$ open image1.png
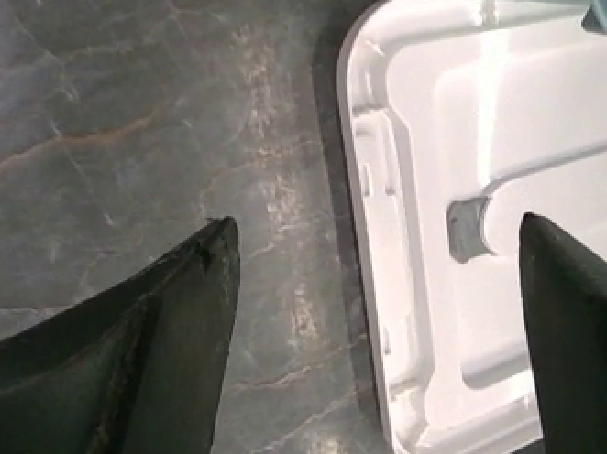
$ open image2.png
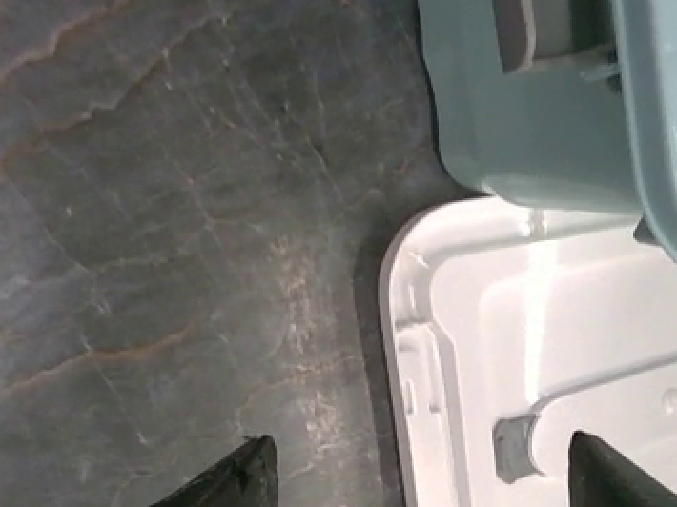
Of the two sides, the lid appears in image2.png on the right.
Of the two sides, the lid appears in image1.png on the right.
